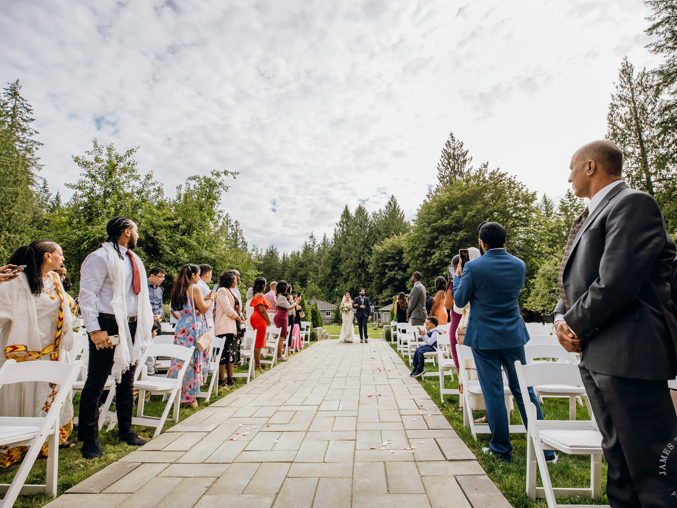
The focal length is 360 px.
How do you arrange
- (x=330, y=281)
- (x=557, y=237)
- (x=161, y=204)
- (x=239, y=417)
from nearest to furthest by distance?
(x=239, y=417), (x=161, y=204), (x=557, y=237), (x=330, y=281)

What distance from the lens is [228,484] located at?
2.59 m

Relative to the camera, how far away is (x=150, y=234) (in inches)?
567

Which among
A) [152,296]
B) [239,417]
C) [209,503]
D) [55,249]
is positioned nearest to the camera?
[209,503]

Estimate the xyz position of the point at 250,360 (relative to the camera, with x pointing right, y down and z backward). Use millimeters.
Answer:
(-1580, 1919, -6638)

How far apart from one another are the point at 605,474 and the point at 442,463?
1255mm

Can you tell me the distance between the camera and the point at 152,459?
10.3 feet

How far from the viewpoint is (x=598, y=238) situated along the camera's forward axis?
1.59 m

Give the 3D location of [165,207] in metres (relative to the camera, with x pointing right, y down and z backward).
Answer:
(-7.34, -1.98, -15.91)

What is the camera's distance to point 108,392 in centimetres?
395

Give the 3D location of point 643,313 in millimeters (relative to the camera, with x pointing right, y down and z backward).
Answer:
(1250, 243, -1430)

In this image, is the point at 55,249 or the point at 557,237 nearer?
the point at 55,249

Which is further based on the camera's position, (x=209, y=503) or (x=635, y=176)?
(x=635, y=176)

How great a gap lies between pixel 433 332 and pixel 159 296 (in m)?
5.17

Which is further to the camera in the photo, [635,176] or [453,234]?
[453,234]

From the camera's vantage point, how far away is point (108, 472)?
2.85 m

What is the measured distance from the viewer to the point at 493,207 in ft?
79.4

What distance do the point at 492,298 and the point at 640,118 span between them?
24.9 m

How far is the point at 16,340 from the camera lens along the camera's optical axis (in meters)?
3.06

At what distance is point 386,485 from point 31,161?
121 ft

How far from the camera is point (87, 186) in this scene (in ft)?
51.9

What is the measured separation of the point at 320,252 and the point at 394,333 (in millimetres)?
47804

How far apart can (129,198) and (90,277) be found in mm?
14671
